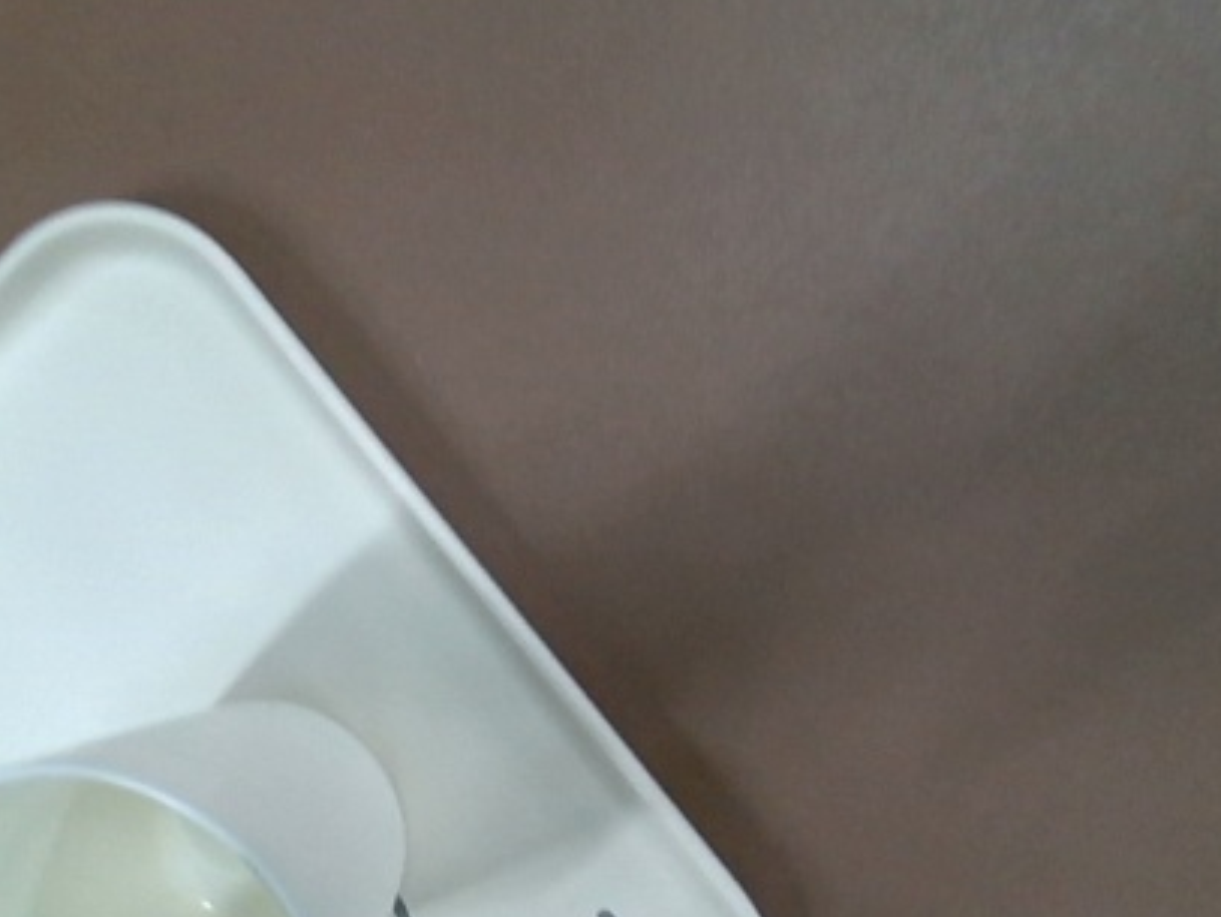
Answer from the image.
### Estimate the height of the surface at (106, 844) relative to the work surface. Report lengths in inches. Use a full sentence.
Measured up from the work surface, the surface at (106, 844) is at 1.1in.

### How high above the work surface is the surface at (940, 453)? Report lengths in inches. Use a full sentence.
The surface at (940, 453) is 0.0in above the work surface.

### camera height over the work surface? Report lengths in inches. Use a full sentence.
The camera is 8.9in above the work surface.

